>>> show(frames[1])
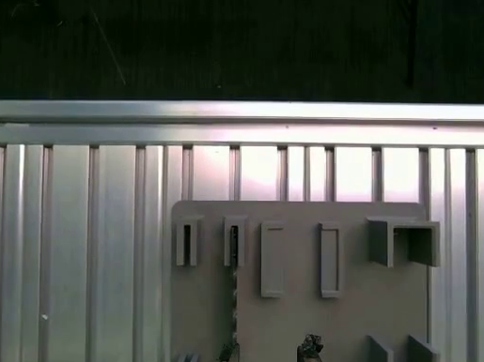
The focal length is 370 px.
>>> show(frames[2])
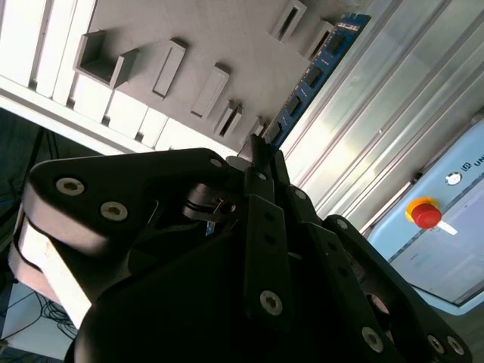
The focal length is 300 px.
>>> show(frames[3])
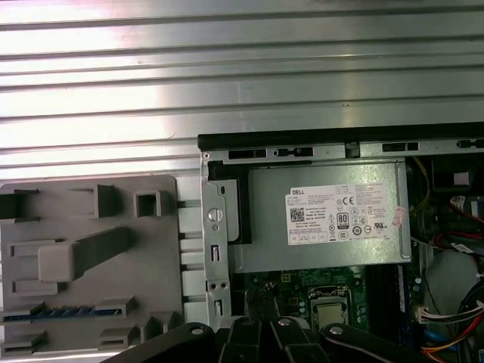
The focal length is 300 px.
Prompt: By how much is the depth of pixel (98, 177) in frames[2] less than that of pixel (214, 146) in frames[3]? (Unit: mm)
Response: 129

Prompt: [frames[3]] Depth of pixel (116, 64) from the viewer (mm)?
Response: 383

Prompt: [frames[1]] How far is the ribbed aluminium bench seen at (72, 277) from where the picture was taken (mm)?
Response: 307

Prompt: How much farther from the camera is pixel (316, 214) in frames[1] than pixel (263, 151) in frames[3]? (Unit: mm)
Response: 90

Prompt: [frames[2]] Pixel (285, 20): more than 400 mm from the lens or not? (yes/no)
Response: No.

